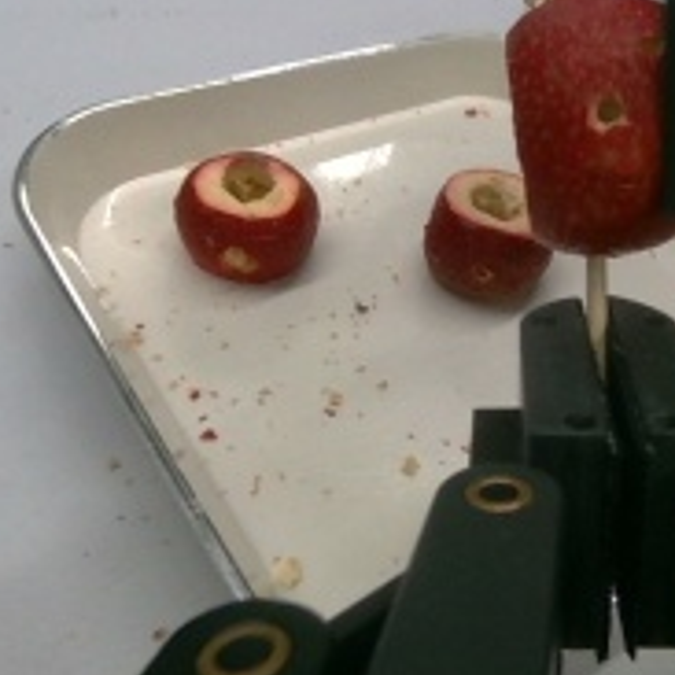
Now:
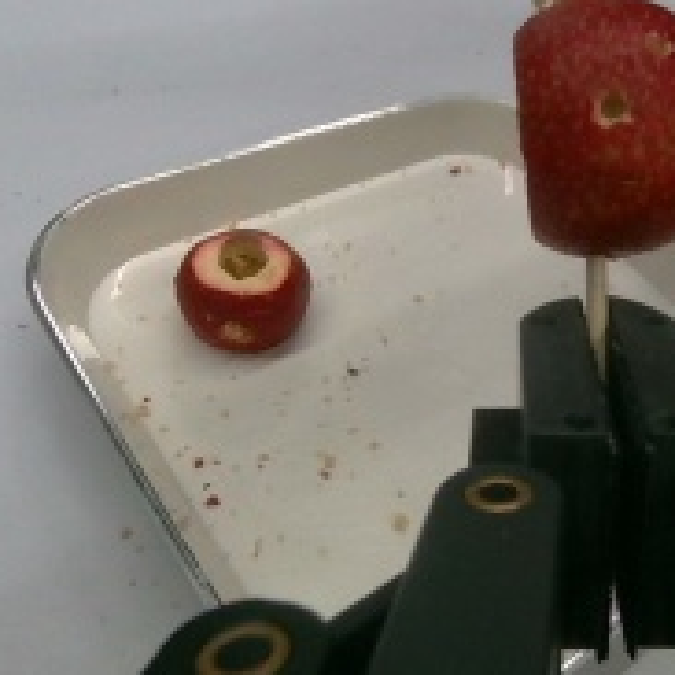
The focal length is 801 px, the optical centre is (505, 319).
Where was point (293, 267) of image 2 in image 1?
[301, 193]
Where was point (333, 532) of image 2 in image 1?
[338, 473]
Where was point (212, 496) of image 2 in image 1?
[208, 429]
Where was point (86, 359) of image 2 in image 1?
[76, 279]
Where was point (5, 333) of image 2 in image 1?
out of view
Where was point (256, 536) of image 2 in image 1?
[255, 473]
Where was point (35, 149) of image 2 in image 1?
[26, 66]
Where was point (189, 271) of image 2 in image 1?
[190, 191]
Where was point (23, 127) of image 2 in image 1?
[15, 43]
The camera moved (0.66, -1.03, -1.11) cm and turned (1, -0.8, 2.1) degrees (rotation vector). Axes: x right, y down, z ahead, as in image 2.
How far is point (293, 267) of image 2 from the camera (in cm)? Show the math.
Same point in image 1: (301, 193)
Lens distortion: small
With the camera's turn undone = (301, 193) rotated by (-1, 0.8, -2.1) degrees = (309, 215)
Disparity in y = 215 − 267 = -52 px
Pixels from centre = 215 − 319 = -104 px
Depth = (focal length × move down − pixels from centre × move ahead) / disparity = (801 × (-1.03) − (-104) × (-1.11)) / (-52) = (-825.03 − 115.44) / (-52) = -940.47 / (-52) = 18.1 cm
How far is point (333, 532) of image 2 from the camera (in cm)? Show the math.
Same point in image 1: (338, 473)
Lens distortion: small
With the camera's turn undone = (338, 473) rotated by (-1, 0.8, -2.1) degrees = (355, 493)
Disparity in y = 493 − 532 = -39 px
Pixels from centre = 493 − 319 = 174 px
Depth = (focal length × move down − pixels from centre × move ahead) / disparity = (801 × (-1.03) − 174 × (-1.11)) / (-39) = (-825.03 − (-193.14)) / (-39) = -631.89 / (-39) = 16.2 cm
